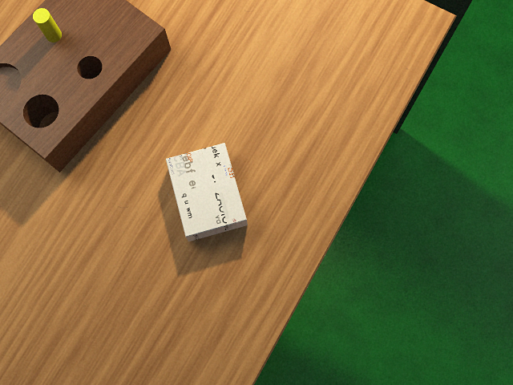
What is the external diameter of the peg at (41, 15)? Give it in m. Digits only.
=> 0.02
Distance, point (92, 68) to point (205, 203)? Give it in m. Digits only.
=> 0.22
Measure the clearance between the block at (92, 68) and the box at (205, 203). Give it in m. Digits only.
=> 0.10
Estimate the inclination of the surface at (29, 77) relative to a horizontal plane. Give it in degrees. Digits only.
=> 0
